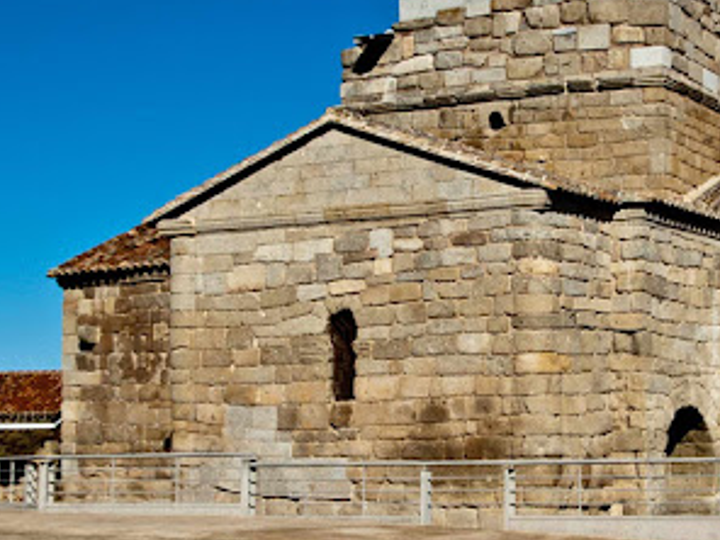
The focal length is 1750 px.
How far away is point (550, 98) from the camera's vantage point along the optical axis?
27556 millimetres

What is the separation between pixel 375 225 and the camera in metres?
24.8

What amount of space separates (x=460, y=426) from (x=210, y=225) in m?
5.33

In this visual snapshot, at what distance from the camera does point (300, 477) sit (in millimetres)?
24752

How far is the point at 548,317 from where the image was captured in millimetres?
23305

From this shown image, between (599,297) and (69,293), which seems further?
(69,293)

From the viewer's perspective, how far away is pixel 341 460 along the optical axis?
2368 centimetres

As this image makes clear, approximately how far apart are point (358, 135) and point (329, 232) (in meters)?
1.45

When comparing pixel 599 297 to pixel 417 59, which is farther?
pixel 417 59

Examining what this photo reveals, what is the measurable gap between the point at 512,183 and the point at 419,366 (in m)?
2.82

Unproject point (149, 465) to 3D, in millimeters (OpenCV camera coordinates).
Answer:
(-3306, 3093, 28125)

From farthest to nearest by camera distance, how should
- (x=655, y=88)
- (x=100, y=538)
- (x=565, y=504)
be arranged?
(x=655, y=88)
(x=565, y=504)
(x=100, y=538)

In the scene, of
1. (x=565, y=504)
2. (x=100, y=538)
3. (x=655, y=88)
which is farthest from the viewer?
(x=655, y=88)

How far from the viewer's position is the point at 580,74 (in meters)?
27.3

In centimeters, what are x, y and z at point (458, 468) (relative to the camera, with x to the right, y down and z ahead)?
(131, 264, 2331)

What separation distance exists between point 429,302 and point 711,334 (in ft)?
15.5

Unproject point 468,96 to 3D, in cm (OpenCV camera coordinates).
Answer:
(175, -282, 2835)

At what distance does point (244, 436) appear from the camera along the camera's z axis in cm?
2560

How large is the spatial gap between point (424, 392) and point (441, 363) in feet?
1.54

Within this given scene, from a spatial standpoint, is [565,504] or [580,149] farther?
[580,149]

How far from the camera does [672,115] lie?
26.9 meters

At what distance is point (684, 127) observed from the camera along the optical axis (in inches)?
1075

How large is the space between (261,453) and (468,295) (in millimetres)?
3977
